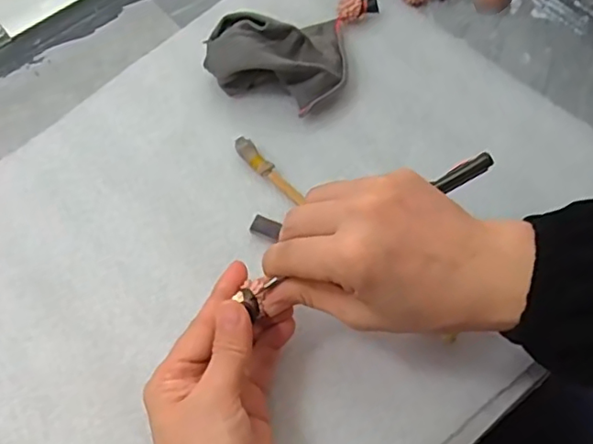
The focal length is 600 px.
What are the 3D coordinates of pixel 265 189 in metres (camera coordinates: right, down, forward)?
(-0.020, -0.021, 0.390)

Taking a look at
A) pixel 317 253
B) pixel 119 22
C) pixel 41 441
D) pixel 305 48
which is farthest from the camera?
pixel 119 22

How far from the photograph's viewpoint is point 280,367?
340mm

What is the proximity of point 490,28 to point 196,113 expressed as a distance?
234mm

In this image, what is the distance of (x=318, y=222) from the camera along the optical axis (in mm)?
278

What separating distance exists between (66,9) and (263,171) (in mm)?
226

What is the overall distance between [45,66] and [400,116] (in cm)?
26.6

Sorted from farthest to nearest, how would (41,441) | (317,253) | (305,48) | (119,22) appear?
(119,22) > (305,48) > (41,441) > (317,253)

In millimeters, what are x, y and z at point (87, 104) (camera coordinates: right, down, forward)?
(-150, -84, 422)

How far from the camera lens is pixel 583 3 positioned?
0.453m

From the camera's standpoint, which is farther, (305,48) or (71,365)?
(305,48)

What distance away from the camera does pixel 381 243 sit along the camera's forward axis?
10.08 inches

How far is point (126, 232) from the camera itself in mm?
377

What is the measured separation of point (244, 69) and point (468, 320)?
22.7 cm

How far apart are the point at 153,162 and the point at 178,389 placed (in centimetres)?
17.0

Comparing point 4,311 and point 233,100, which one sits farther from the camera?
point 233,100

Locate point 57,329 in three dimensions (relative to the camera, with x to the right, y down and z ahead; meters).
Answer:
(-0.142, 0.064, 0.350)

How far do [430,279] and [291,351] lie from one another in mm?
112

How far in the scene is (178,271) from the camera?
0.368m

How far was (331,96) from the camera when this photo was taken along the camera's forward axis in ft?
1.386

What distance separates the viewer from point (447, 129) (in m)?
0.420

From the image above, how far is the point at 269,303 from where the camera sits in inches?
12.24
